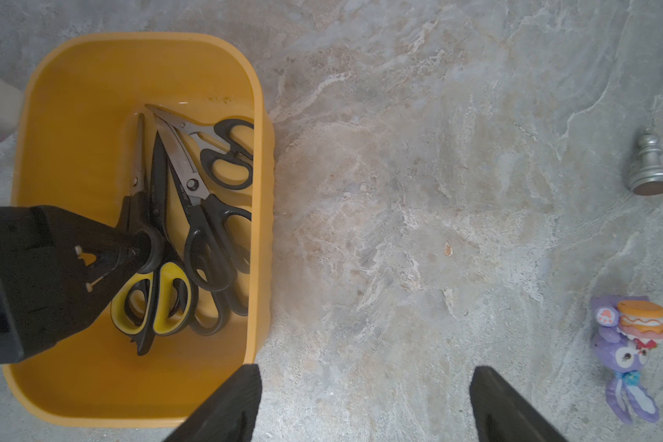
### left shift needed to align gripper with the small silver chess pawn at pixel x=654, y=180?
No

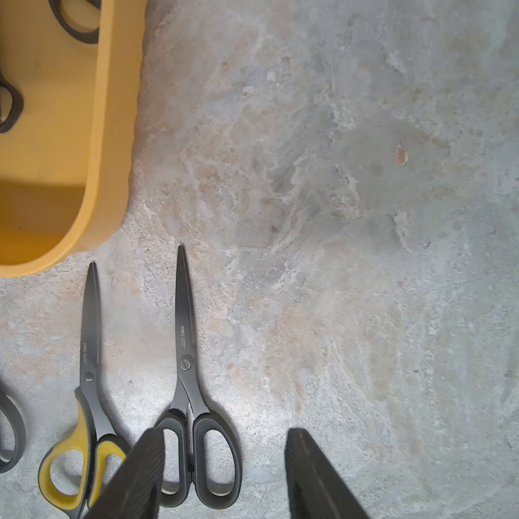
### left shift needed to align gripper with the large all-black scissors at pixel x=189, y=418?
Yes

